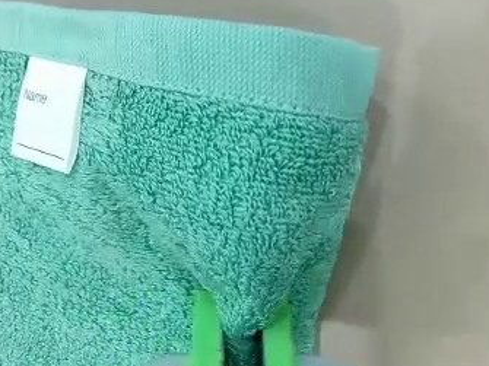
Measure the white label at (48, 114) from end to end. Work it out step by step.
Actual size ≈ 3.1 cm
Edges: (41, 165), (56, 61)
Size in the image = √((56 - 41)² + (165 - 61)²) = 105 px
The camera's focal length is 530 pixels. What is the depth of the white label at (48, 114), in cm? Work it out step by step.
Depth = focal length · actual size / size in the image = 530 · 3.1 / 105 = 15.6 cm
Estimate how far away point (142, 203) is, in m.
0.13
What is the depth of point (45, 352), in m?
0.16
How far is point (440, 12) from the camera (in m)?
0.14
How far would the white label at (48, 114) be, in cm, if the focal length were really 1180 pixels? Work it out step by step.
Depth = focal length · actual size / size in the image = 1180 · 3.1 / 105 = 34.8 cm
